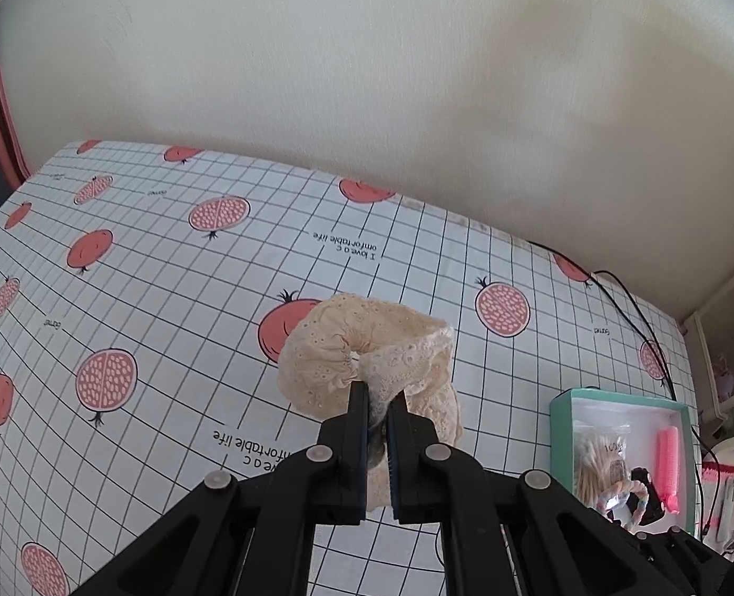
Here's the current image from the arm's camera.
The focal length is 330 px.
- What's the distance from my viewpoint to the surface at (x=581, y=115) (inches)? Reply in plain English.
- Along the camera's viewing axis, the surface at (x=581, y=115) is 11.2 in out.
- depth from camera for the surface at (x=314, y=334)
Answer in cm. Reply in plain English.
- The surface at (x=314, y=334) sits 13.2 cm from the camera.
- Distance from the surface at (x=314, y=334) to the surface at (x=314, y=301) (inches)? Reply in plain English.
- The 3D distance between the surface at (x=314, y=301) and the surface at (x=314, y=334) comes to 6.0 in.
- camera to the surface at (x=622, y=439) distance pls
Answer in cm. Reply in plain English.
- From where the picture was taken, the surface at (x=622, y=439) is about 20.5 cm away.
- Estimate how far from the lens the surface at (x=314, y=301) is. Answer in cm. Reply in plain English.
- From the viewpoint of this photo, the surface at (x=314, y=301) is 28.1 cm away.
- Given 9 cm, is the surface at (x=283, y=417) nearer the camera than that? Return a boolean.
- false
